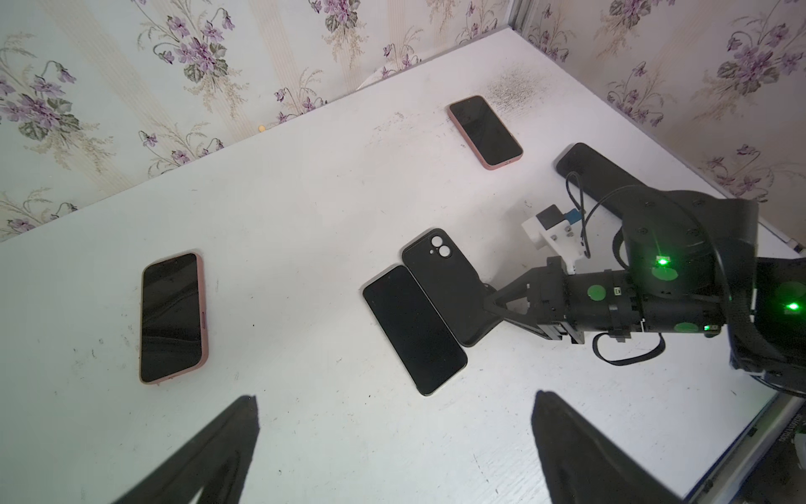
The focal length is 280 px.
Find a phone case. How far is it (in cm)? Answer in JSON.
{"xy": [454, 289], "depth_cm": 38.2}
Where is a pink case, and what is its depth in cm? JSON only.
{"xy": [200, 263], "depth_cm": 39.5}
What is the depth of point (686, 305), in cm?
22.5
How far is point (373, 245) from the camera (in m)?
0.414
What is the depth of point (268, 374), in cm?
34.3
